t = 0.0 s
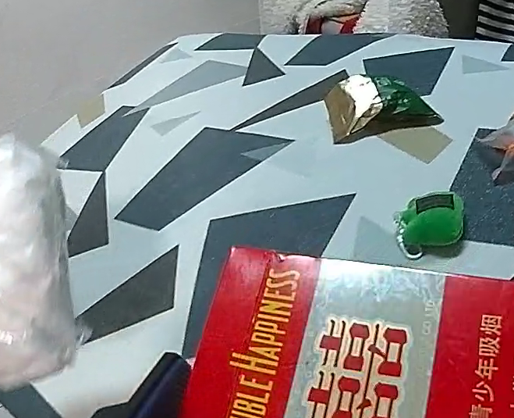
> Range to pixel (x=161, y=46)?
That's 119.0 centimeters.
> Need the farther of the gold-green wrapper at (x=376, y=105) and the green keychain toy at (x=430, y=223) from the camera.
The gold-green wrapper is the farther one.
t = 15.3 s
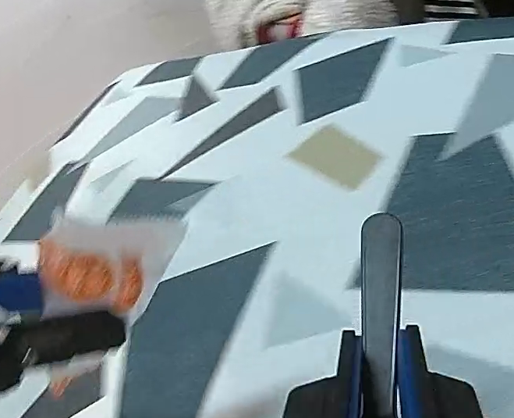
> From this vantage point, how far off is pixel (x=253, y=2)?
89.8 centimeters, roughly.
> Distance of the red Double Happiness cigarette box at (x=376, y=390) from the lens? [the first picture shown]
9.2 centimeters.
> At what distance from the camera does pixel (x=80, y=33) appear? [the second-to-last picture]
About 112.0 centimeters.
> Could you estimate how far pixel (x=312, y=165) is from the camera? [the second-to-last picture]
39.2 centimeters.
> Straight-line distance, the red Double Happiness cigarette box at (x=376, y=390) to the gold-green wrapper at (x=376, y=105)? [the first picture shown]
About 33.6 centimeters.
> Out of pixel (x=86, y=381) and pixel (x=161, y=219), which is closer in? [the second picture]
That would be pixel (x=86, y=381).
